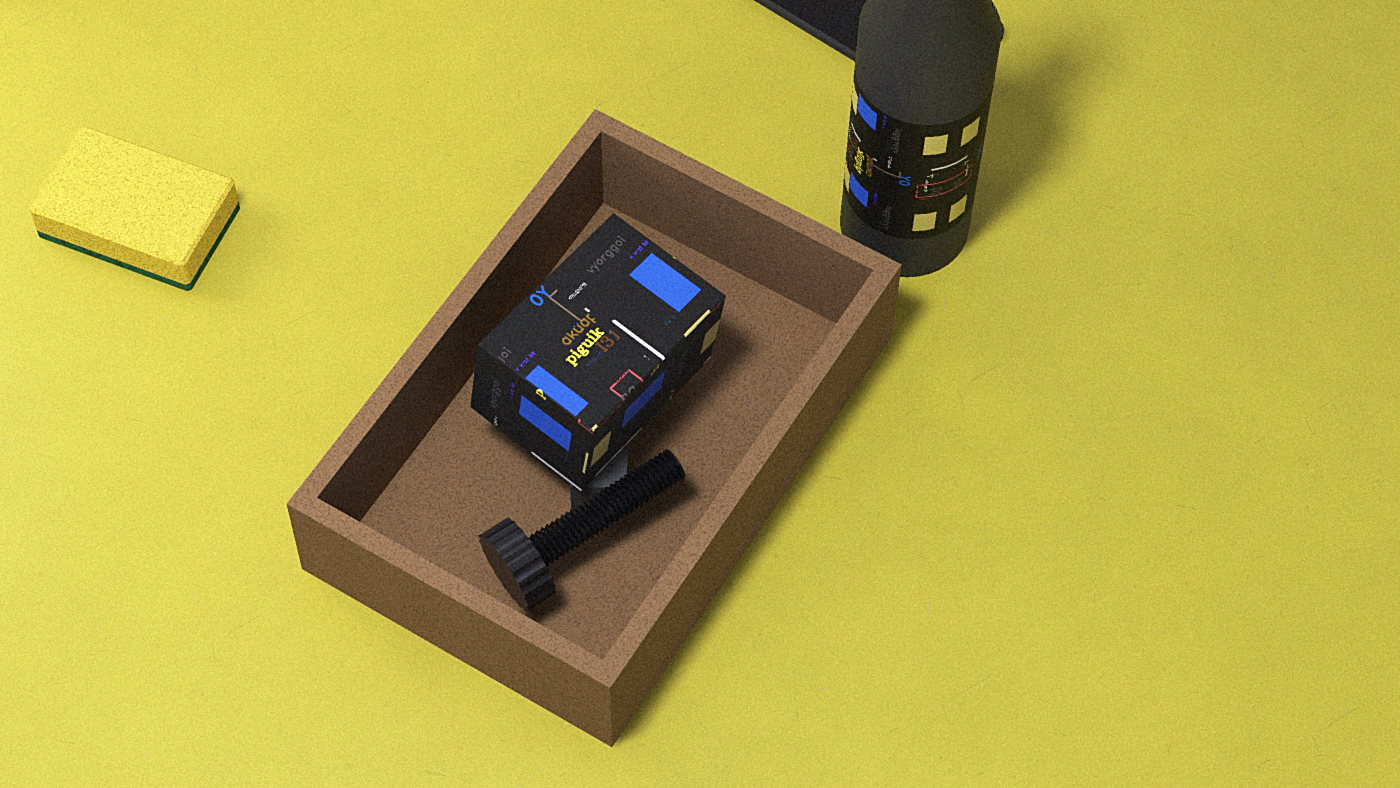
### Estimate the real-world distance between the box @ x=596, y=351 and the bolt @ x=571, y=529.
0.10 m

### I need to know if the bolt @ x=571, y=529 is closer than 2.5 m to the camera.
yes

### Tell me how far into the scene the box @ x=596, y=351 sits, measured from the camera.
1.50 m

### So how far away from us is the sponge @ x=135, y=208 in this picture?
1.64 m

